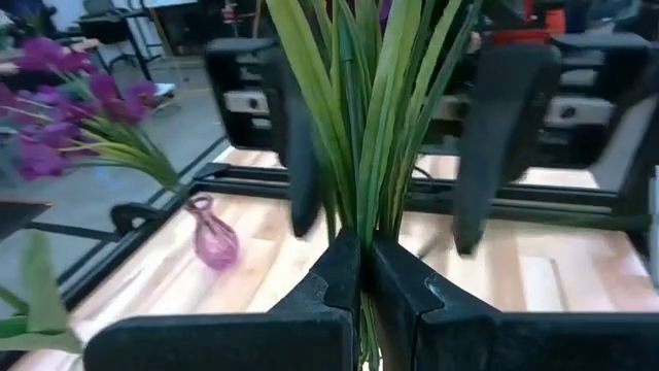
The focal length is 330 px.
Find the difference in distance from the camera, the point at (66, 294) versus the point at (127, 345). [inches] Just about 17.0 in.
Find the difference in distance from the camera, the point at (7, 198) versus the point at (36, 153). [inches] Just about 90.8 in.
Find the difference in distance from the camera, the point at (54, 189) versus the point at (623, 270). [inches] Just about 86.9 in.
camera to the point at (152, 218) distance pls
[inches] Somewhere near 23.1 in.
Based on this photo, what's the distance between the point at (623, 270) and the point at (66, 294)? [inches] Estimated: 29.2 in.
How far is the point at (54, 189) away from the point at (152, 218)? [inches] Just about 109.2 in.
